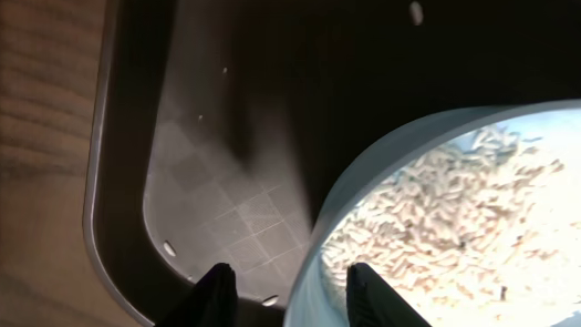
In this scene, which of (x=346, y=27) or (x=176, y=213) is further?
(x=176, y=213)

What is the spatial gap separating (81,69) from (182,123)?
0.036 meters

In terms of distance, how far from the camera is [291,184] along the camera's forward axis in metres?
0.126

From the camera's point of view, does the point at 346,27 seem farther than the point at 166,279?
No

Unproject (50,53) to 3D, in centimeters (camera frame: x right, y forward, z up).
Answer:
(-7.6, 11.1, 3.5)

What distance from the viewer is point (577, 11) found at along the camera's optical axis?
107 mm

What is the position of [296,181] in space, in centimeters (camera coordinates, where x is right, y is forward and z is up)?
(0.2, 12.5, -0.6)

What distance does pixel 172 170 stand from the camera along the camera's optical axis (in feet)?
0.405

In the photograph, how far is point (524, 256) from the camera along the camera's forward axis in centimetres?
12.5

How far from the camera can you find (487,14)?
10.7 centimetres

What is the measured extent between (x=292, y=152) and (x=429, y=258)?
0.196ft

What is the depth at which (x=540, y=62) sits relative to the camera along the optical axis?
0.112 m

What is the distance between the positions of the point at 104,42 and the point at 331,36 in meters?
0.070

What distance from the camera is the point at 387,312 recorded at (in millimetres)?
67

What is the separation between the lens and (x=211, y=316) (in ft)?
0.261

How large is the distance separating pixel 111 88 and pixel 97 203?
37 millimetres

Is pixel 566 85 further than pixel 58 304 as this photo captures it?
No

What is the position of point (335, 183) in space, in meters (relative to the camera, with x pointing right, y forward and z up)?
(0.016, 0.125, -0.007)

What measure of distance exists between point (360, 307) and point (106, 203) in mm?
89

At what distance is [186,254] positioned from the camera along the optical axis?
0.135 m
